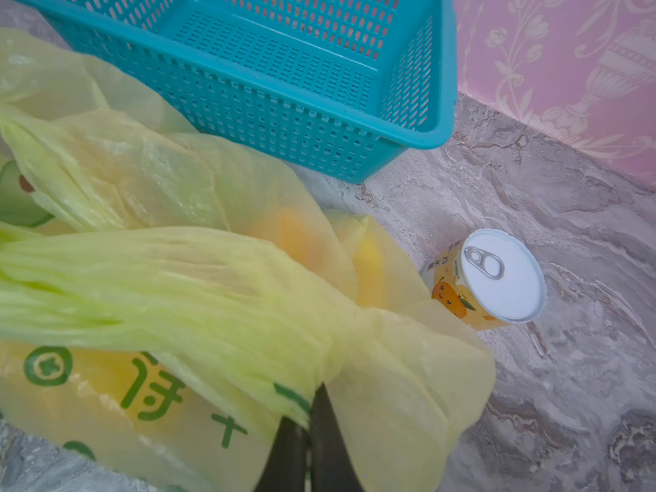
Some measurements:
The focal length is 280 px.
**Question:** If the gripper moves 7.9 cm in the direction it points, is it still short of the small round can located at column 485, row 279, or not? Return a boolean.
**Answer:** true

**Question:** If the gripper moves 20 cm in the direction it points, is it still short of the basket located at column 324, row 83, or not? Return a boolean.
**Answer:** true

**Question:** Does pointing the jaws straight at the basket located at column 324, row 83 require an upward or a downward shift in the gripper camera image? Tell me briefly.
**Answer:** Up from the camera's view.

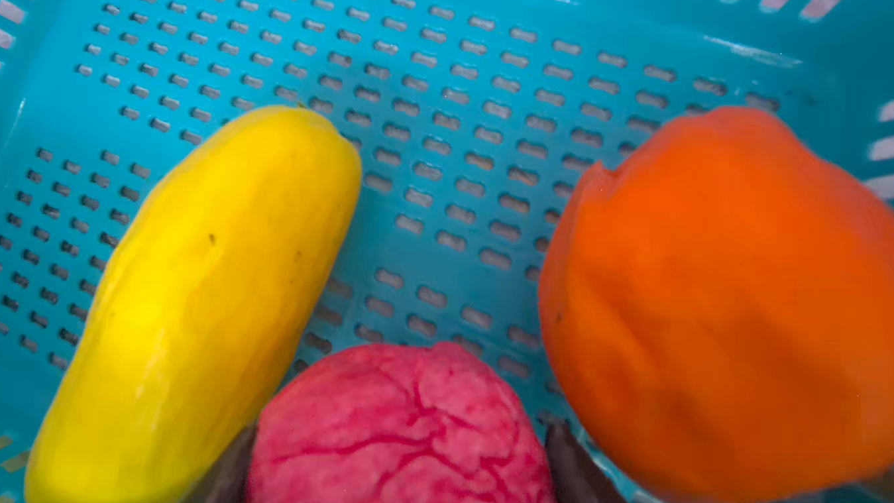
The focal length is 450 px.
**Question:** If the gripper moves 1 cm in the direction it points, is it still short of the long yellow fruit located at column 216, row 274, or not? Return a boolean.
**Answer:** true

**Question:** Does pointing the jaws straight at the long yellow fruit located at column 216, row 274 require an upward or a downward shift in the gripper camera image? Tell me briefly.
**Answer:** Up from the camera's view.

